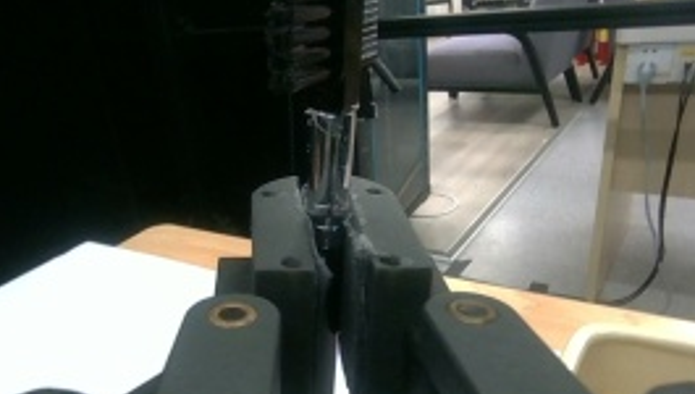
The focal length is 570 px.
Between pixel (308, 263) and pixel (200, 216), what's closest to the camera?

pixel (308, 263)

What's the distance to pixel (77, 319) from the camera position in feet? Just the number.

1.5

How long would a straight line from pixel (473, 169) to pixel (200, 216) be in feet? Just the number.

5.0

How far is pixel (468, 61) located from pixel (462, 235) in feet? Just the number.

4.8

How far is pixel (462, 235) from me, looking through this camera in feet? Just the number.

6.9

Is the camera more than 20 ft away from pixel (468, 61)?

no

please estimate depth for pixel (27, 277)
I need it in feet. Just the number.

1.8

What distance is pixel (473, 169) from the camera at in feet? Just the number.

8.9

